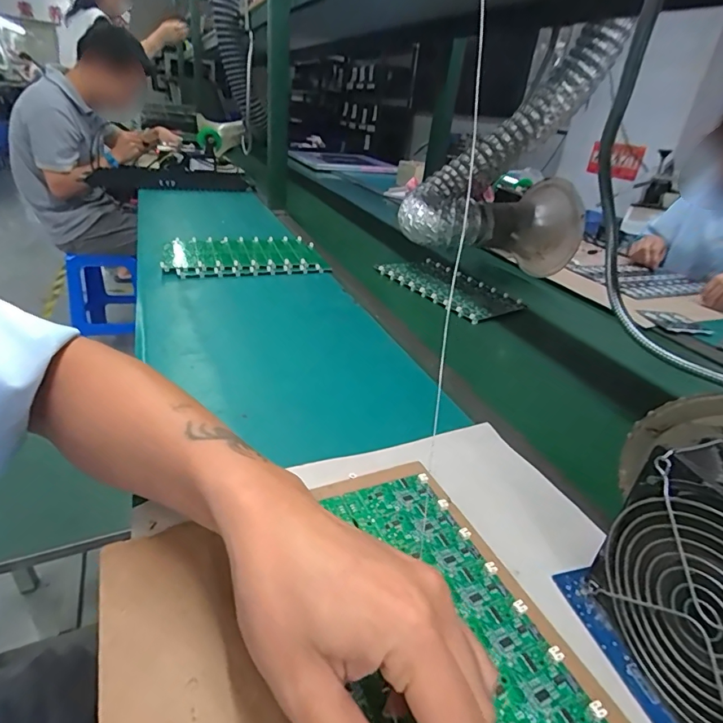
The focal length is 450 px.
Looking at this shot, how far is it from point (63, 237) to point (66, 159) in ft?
0.99

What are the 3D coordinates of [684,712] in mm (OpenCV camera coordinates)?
(164, 178, 229)

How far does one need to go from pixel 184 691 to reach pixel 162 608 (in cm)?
4.9

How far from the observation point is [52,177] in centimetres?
148.4

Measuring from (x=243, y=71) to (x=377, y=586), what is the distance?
1.59 m

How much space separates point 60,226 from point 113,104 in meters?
0.47

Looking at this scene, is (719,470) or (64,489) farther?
(64,489)

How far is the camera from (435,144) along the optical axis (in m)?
1.33

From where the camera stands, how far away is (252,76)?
1385 mm

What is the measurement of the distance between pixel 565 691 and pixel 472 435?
0.21 metres

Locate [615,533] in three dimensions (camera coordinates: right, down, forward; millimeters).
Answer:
(152, 103, 271)

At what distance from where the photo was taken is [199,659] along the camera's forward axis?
0.782 feet

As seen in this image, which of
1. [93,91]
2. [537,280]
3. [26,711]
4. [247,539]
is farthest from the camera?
[93,91]

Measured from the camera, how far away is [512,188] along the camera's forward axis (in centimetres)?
102.4

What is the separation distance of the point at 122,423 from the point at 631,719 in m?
0.32

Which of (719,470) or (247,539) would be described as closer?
(247,539)

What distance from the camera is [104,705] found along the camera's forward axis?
0.22 metres

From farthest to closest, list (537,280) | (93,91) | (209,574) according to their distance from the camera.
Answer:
1. (93,91)
2. (537,280)
3. (209,574)

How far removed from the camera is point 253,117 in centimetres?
145.3

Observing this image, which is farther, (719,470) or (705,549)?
(719,470)

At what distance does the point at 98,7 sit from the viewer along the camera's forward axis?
76.83 inches

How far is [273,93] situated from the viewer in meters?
1.02

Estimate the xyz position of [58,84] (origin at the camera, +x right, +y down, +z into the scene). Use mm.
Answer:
(-969, -886, 1445)
